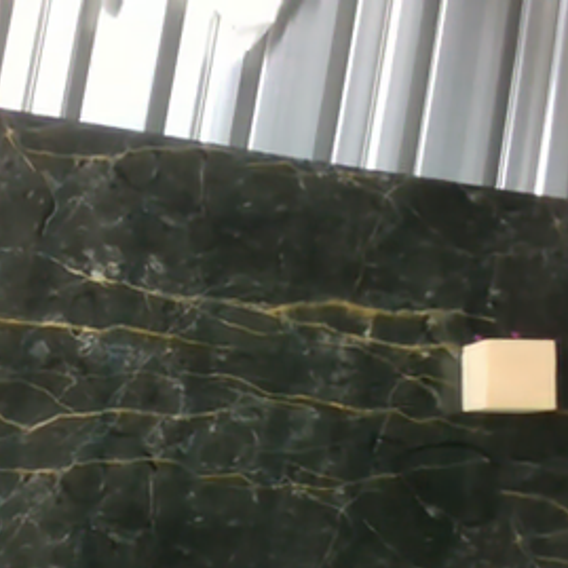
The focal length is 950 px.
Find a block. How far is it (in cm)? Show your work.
Pixel: (509, 368)
Opposite edges: (463, 376), (556, 376)
Size in the image = 556 - 463 = 93 px
Actual size ≈ 3.9 cm
Distance = focal length * actual size / size in the image = 950 * 3.9 / 93 = 39.8 cm
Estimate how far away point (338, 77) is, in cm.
45.3
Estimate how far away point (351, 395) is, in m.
0.44
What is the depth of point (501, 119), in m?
0.45
